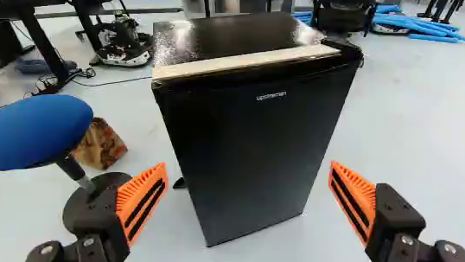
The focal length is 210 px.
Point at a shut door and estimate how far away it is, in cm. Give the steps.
Location: (259, 140)
Opposite edges: (180, 165), (340, 110)
Span in pixels = sqrt((340 - 180)**2 + (165 - 110)**2) = 169 px
Physical span ~ 44.1 cm
Depth = focal length * physical span / span in pixels = 210 * 44.1 / 169 = 54.8 cm
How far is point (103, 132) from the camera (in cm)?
107.1
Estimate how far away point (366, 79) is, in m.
1.93
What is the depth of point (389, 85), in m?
1.86
